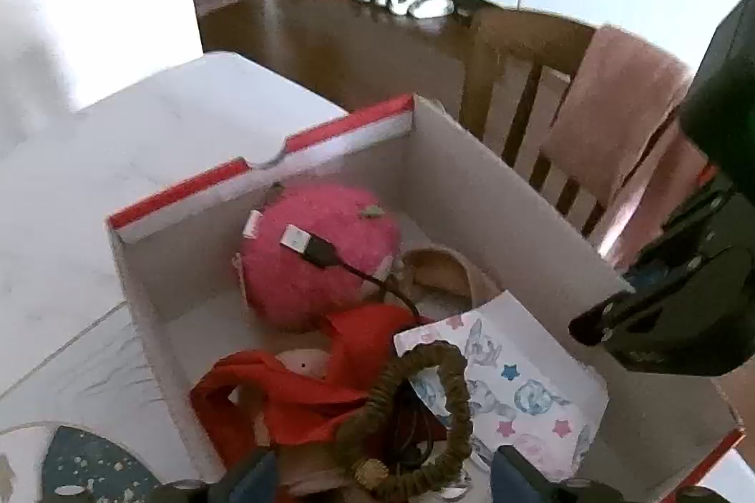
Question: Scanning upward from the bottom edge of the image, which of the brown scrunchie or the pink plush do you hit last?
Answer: The pink plush.

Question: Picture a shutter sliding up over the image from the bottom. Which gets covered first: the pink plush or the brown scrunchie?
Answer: The brown scrunchie.

